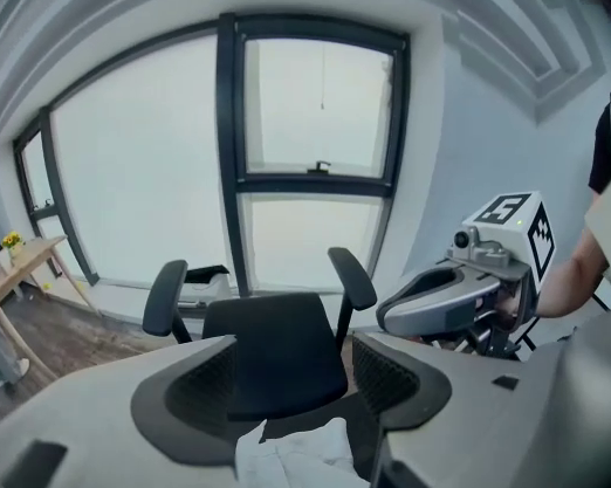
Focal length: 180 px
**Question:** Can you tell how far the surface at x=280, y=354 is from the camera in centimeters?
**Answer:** ~55.1 cm.

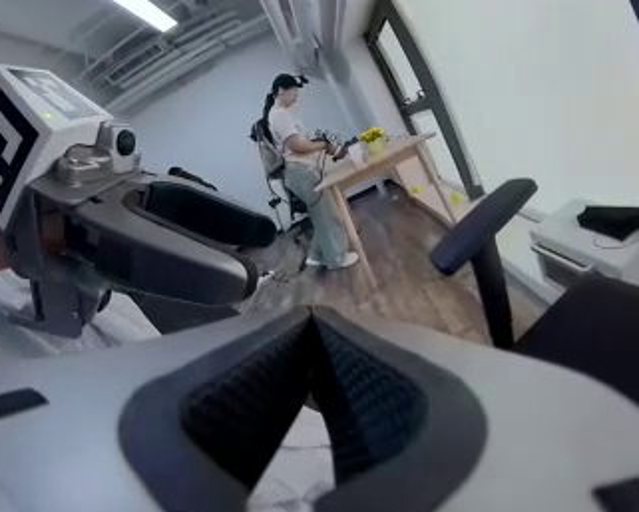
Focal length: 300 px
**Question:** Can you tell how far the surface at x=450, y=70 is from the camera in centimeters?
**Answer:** ~149.6 cm.

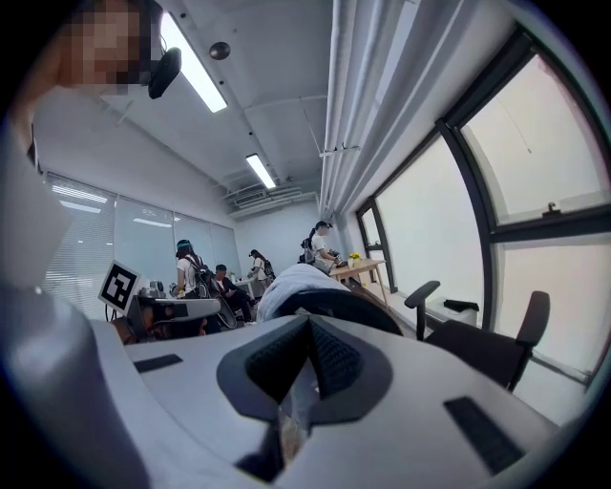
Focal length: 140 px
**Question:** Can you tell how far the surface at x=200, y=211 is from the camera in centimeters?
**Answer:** ~276.7 cm.

